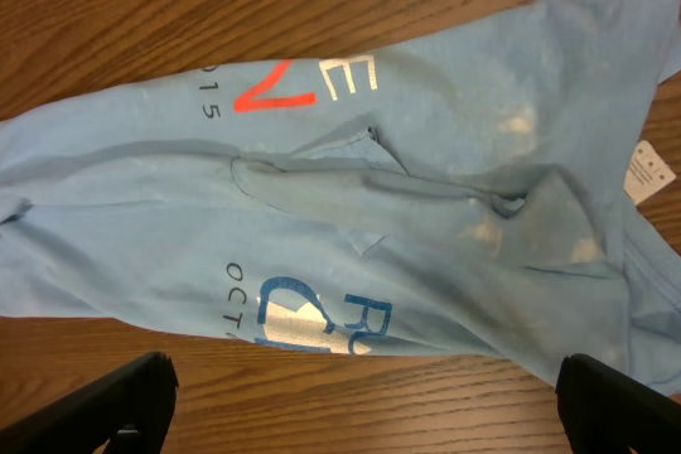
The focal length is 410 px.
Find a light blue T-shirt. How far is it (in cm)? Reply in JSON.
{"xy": [365, 203], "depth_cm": 24.1}
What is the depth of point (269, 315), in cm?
28.8
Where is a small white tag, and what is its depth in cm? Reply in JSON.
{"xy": [651, 175], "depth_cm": 21.5}
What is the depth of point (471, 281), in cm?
24.2
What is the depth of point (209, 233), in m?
0.296
